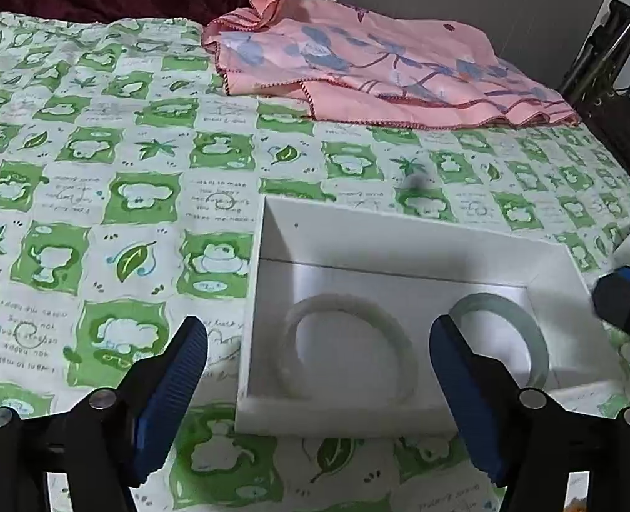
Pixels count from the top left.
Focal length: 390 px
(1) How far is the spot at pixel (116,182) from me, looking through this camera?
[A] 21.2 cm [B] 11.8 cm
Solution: A
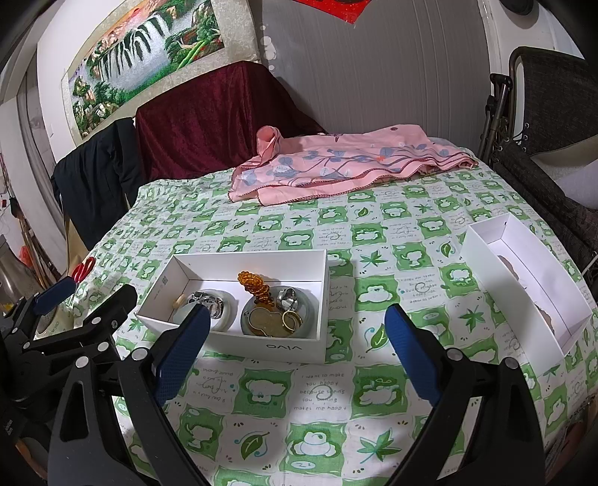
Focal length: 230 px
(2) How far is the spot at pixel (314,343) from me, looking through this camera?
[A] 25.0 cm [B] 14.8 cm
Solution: B
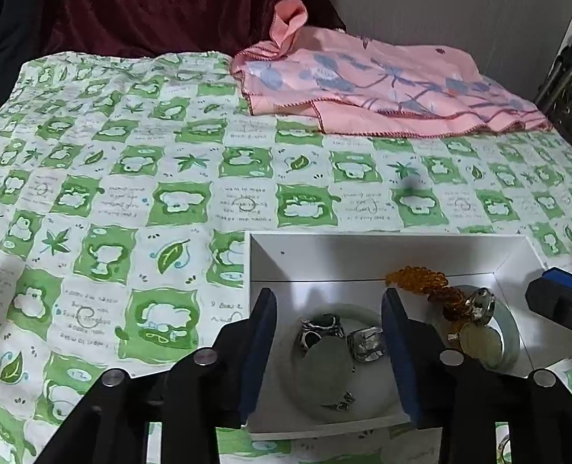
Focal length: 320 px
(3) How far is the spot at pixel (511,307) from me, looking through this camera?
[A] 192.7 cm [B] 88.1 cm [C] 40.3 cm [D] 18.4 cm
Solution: D
